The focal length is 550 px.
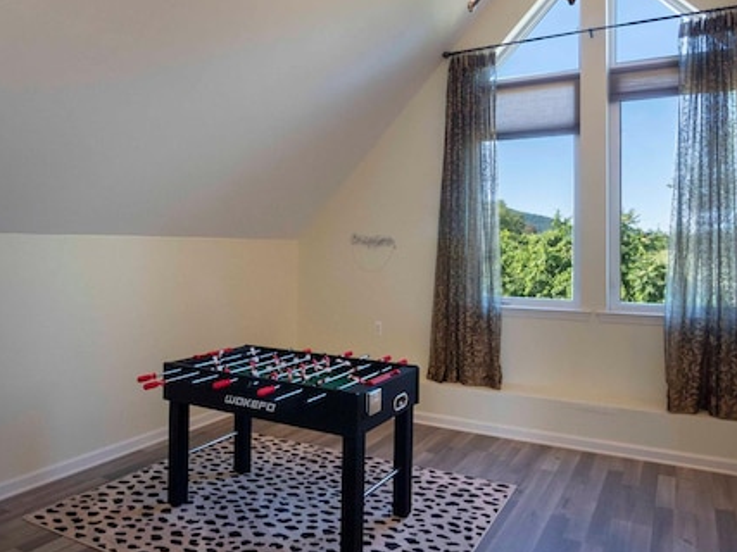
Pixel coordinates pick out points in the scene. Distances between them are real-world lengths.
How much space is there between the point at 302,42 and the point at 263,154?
962 millimetres

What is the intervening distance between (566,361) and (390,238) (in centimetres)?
178

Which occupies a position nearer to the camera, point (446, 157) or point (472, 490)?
point (472, 490)

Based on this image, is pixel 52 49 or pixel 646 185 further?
pixel 646 185

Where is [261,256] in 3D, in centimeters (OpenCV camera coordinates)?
(-94, -19, 501)

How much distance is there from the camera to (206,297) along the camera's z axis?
446cm

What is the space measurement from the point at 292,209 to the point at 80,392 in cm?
214

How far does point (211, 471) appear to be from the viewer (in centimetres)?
352

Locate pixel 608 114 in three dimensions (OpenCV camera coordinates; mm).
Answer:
(1802, -1211, 3924)

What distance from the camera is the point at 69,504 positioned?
313cm

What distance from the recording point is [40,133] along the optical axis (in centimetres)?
274

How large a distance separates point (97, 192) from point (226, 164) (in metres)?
0.83

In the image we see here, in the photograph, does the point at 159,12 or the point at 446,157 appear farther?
the point at 446,157

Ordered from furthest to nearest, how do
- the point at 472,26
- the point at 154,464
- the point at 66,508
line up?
the point at 472,26, the point at 154,464, the point at 66,508

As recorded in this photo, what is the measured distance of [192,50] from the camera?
9.22 feet

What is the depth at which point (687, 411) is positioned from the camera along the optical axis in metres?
3.56

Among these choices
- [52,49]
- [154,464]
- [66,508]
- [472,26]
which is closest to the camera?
[52,49]

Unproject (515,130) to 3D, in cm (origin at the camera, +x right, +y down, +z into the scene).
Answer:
(119, -118, 431)

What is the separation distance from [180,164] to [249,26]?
1029mm

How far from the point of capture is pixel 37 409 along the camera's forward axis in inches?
135

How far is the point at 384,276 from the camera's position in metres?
4.88

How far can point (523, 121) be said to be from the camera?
4259mm

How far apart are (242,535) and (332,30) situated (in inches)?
111
